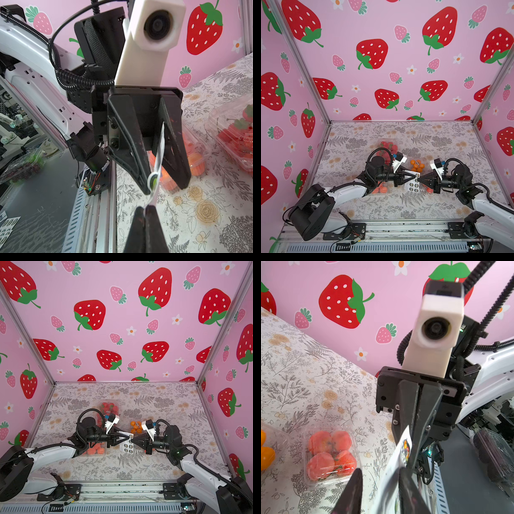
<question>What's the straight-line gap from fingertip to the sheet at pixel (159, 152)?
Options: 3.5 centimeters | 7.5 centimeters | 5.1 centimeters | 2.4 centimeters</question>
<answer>5.1 centimeters</answer>
